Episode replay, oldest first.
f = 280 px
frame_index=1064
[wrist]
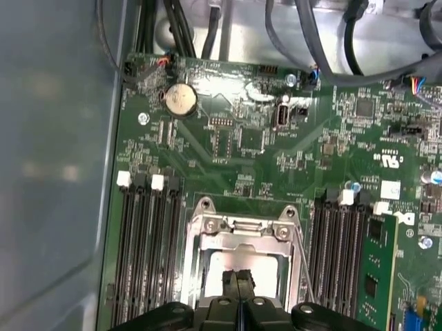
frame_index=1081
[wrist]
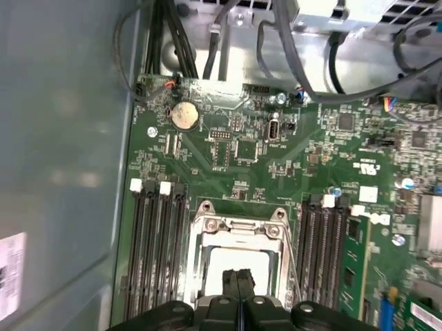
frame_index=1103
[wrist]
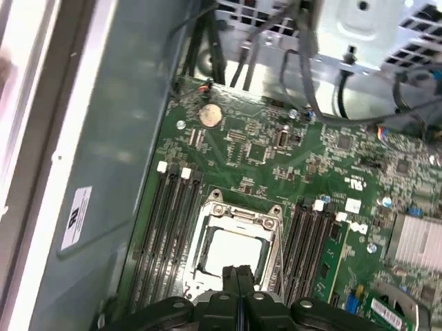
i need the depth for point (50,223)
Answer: approx. 0.094 m
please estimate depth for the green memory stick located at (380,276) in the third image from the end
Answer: approx. 0.156 m
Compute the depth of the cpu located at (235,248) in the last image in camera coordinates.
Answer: approx. 0.236 m
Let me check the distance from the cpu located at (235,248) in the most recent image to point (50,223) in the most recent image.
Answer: approx. 0.167 m
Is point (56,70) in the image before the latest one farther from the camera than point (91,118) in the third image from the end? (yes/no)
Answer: no
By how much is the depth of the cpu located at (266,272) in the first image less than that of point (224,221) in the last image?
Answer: 0.066 m
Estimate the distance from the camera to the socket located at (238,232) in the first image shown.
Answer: approx. 0.174 m
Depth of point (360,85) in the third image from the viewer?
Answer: approx. 0.262 m
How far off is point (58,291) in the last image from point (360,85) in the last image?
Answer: approx. 0.288 m
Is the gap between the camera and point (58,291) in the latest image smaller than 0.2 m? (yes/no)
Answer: yes
